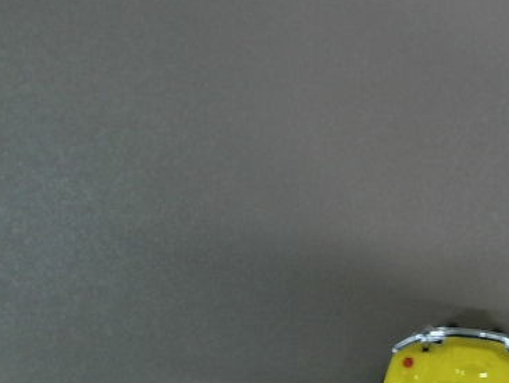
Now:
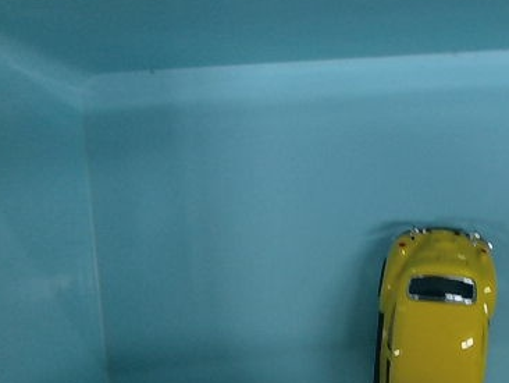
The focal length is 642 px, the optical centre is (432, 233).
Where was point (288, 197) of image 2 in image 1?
out of view
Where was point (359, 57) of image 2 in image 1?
out of view
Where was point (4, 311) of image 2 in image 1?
out of view
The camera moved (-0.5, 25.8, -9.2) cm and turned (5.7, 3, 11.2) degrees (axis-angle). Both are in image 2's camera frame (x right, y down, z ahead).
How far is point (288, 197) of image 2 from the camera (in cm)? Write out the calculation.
In image 1: out of view, so can't triangulate
Estimated depth ~ 27.7 cm
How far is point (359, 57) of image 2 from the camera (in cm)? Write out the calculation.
In image 1: out of view, so can't triangulate
Estimated depth ~ 27.4 cm
